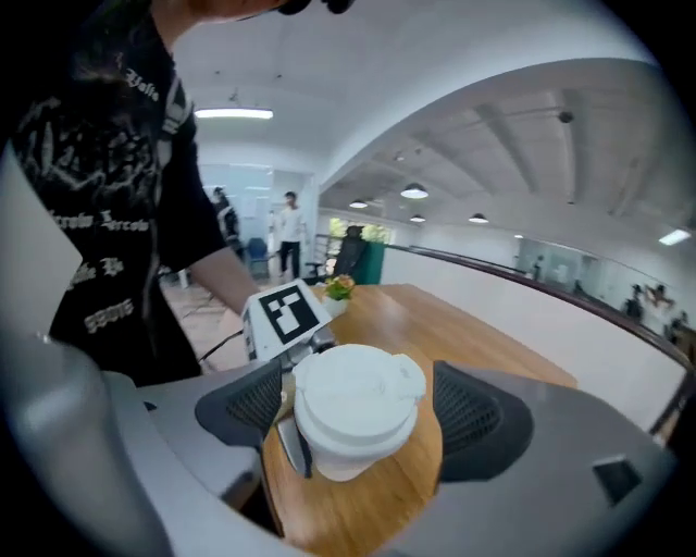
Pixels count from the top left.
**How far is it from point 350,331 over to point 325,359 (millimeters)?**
Straight line: 388 mm.

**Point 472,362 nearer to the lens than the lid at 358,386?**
No.

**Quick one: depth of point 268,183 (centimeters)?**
309.0 cm or so.

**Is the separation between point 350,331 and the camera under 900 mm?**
Yes.

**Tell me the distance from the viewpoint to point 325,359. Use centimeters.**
Maybe 11.2 cm.

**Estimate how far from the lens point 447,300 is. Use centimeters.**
The camera is 84.7 cm from point 447,300.

